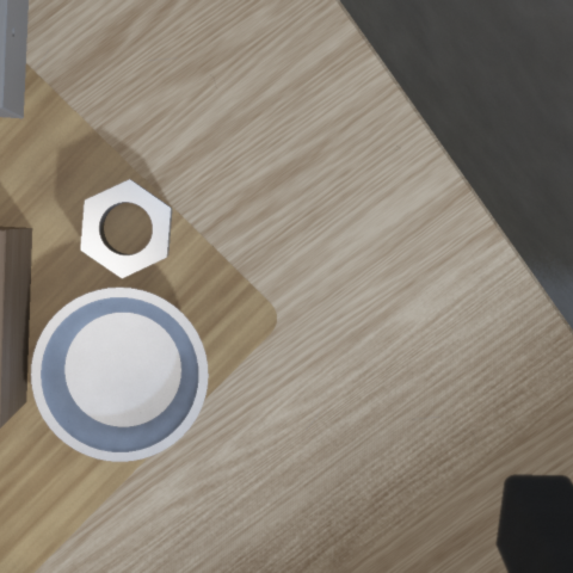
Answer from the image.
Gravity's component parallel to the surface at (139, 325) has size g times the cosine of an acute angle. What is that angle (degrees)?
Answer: approximately 90 deg
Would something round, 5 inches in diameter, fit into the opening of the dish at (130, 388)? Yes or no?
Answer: no
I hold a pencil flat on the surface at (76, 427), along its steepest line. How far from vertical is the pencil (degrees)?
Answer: approximately 30 deg
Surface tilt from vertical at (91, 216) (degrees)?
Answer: approximately 90 deg
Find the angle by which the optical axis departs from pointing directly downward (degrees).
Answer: approximately 6 deg
